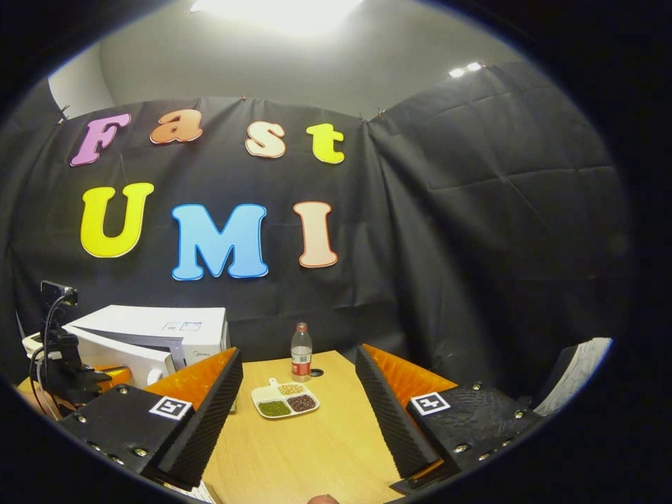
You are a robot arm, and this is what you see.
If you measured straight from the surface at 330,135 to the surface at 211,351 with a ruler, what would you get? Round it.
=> About 111 centimeters.
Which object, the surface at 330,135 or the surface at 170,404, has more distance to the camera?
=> The surface at 330,135 is more distant.
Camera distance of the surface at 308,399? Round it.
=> Roughly 45 centimeters from the viewpoint.
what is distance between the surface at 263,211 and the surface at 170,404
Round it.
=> Roughly 81 centimeters.
